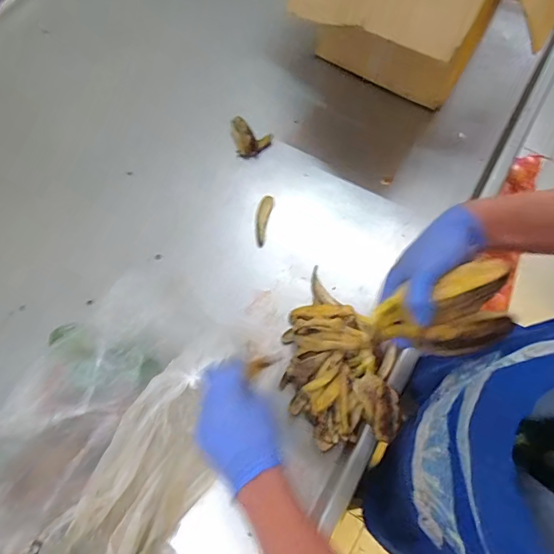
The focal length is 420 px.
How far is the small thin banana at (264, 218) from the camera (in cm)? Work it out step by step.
Edges: (270, 195), (257, 246)
Actual span: about 9.7 cm
Span in pixels = sqrt((270 - 257)^2 + (246 - 195)^2) = 53 px
Depth = focal length * actual span / span in pixels = 420 * 9.7 / 53 = 76.9 cm
